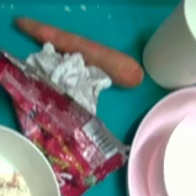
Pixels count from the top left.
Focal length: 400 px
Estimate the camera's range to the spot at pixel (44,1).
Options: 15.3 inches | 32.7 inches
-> 15.3 inches
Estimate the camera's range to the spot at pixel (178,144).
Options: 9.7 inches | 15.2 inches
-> 15.2 inches
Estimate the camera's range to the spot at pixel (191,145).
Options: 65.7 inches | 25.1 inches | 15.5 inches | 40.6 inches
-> 15.5 inches
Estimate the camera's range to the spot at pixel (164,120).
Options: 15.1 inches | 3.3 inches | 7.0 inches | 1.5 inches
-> 15.1 inches
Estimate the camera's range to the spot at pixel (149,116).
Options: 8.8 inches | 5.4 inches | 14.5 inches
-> 14.5 inches
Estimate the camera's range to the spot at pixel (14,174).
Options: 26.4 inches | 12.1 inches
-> 12.1 inches
